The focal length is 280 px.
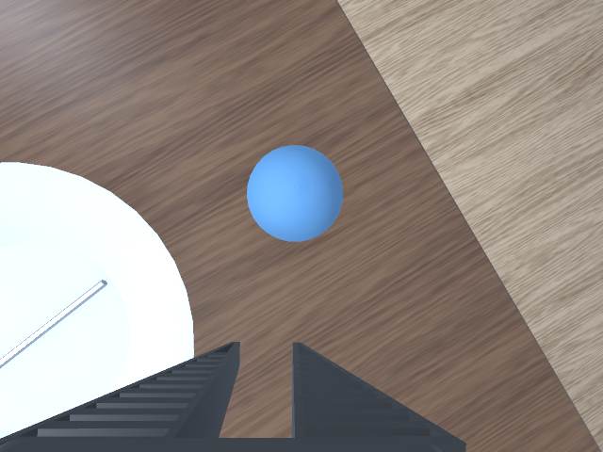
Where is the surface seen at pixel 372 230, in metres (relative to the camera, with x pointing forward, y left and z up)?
(0.148, -0.038, -0.002)

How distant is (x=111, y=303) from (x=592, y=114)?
164.1 cm

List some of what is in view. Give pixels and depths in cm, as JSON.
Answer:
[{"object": "plate", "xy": [58, 266], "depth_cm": 13.6}, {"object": "ball", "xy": [295, 193], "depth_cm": 10.3}]

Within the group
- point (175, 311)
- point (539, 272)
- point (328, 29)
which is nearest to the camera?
point (175, 311)

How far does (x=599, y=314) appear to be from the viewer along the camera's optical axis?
42.26 inches

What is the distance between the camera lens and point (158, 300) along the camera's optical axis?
0.423 feet

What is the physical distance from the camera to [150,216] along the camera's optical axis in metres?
0.143

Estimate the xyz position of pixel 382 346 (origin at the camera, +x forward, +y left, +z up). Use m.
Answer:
(0.146, -0.043, -0.064)

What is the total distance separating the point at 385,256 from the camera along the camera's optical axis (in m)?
0.148

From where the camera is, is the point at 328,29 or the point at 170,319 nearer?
the point at 170,319

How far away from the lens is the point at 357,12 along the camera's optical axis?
3.477 ft

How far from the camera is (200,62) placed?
0.478 feet

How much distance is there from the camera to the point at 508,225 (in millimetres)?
1066

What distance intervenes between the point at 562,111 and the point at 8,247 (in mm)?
1577

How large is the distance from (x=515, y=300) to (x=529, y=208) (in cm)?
36.0

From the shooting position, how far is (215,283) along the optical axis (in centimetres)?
14.3

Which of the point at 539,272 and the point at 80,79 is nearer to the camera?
the point at 80,79

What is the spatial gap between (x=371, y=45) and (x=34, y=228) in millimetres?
1223
